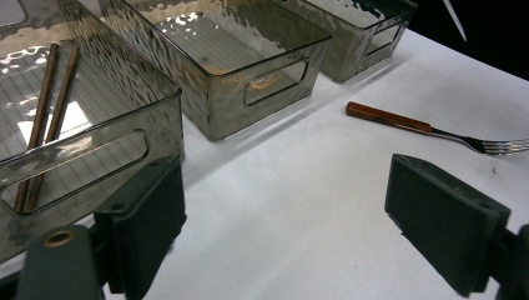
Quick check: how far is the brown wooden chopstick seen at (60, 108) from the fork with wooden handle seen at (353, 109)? about 30.6 cm
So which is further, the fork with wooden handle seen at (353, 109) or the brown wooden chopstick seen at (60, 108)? the fork with wooden handle
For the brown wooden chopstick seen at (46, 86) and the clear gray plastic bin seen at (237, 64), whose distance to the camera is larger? the clear gray plastic bin
